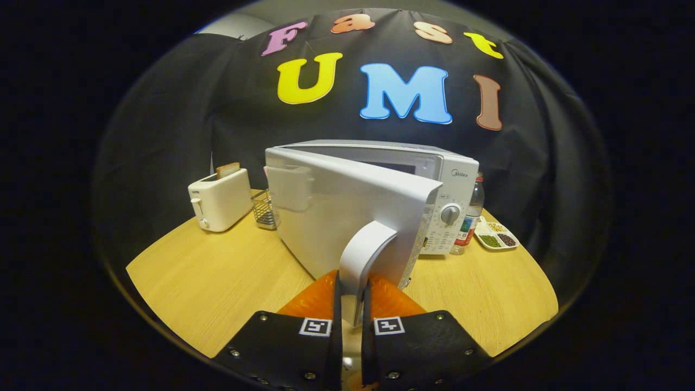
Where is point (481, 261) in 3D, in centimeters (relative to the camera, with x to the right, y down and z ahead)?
(29.1, 15.2, 30.2)

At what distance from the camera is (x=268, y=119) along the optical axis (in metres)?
0.66

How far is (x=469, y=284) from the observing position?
0.25 m

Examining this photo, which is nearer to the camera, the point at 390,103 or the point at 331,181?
the point at 331,181

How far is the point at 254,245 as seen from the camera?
381mm

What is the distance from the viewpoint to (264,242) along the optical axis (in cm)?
39.6

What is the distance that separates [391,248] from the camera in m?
0.12

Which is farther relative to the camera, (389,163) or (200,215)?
(200,215)

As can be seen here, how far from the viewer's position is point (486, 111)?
17.78 inches

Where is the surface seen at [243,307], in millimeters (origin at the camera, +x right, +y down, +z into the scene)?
(-180, 199, 202)

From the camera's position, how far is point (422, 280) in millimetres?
280

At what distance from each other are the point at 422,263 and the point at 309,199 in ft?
0.90

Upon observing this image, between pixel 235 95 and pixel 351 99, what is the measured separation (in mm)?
651

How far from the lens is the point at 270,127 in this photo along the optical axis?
0.68 meters

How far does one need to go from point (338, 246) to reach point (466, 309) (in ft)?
0.82

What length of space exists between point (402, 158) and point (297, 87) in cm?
67.2

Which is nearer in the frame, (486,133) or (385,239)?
(385,239)

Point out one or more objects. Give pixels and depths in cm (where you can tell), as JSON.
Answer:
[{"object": "small wire basket", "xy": [265, 209]}, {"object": "bottle", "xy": [471, 218], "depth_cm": 30.5}, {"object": "round knob", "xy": [449, 213], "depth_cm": 28.1}, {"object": "wooden table", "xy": [218, 272], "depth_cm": 27.0}, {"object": "white microwave", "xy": [437, 175], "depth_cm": 26.0}, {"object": "white toaster", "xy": [220, 204], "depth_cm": 39.9}]
